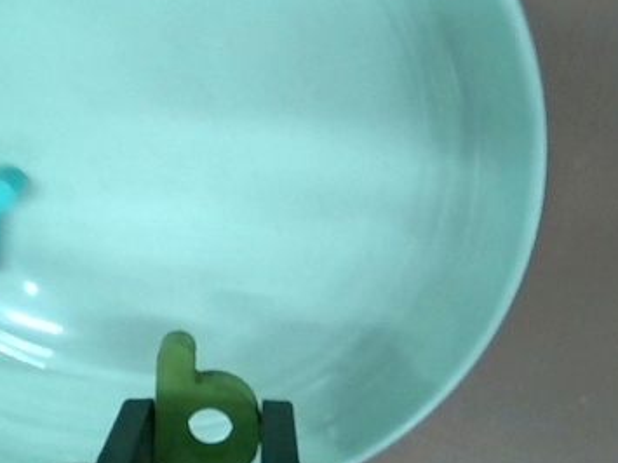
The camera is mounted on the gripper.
Between the surface at column 552, row 284 and the surface at column 181, row 155, the object deeper in the scene is the surface at column 552, row 284.
Measured from the camera, the surface at column 408, row 301 is 17.7 centimeters away.
The actual distance between the surface at column 9, row 371 and the surface at column 552, row 284 is close to 15.6 centimeters.
The camera is separated from the surface at column 112, row 237 by 17.1 centimeters.
From the surface at column 537, row 267 to the surface at column 181, row 155 it is 10.2 centimeters.
The distance between the lens and the surface at column 350, row 343 is 18.6 centimeters.
